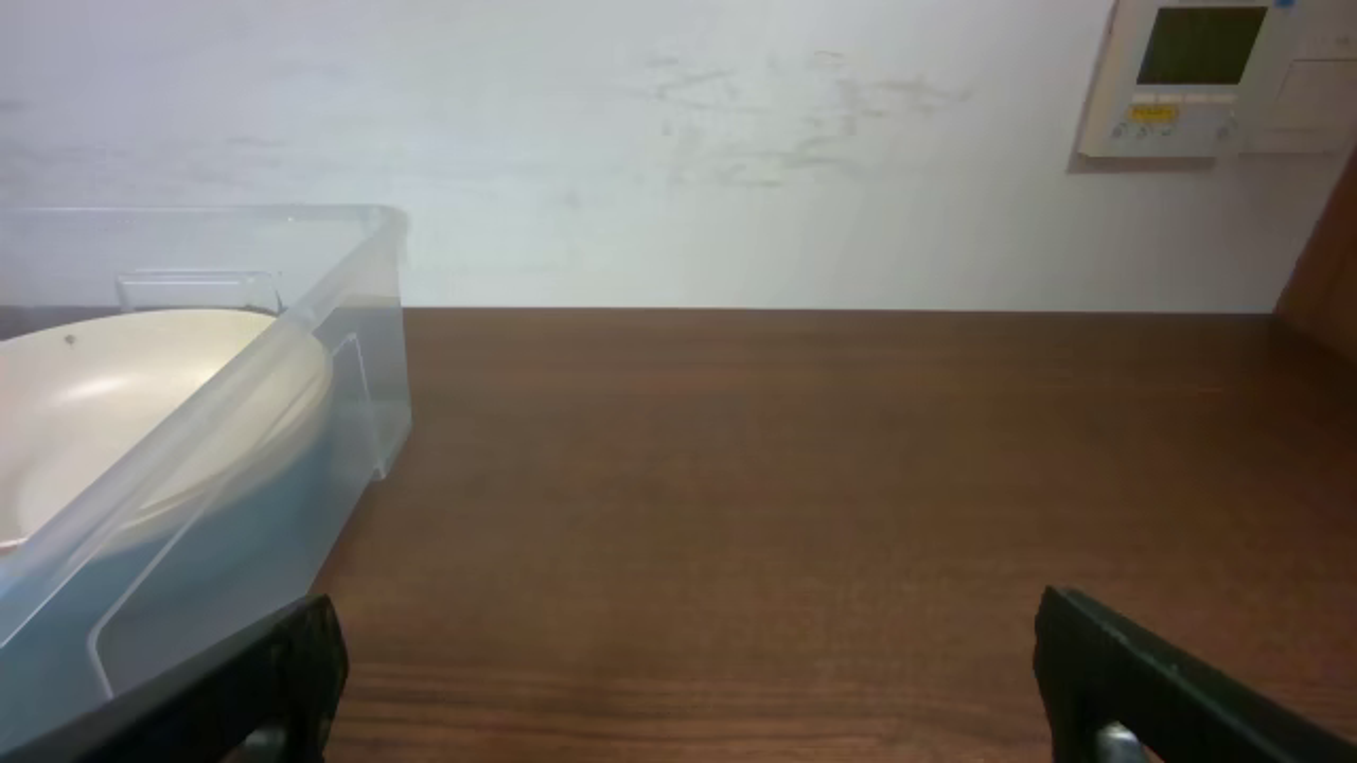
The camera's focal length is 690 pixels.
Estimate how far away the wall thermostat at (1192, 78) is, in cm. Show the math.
Physical span ≈ 14.4 cm
Endpoints: (1097, 78), (1283, 78)
Span in the image = 1283 - 1097 = 186 px
Depth = focal length * physical span / span in the image = 690 * 14.4 / 186 = 53.4 cm
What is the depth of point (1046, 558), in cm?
35.0
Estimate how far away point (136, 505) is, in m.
0.19
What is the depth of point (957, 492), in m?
0.40
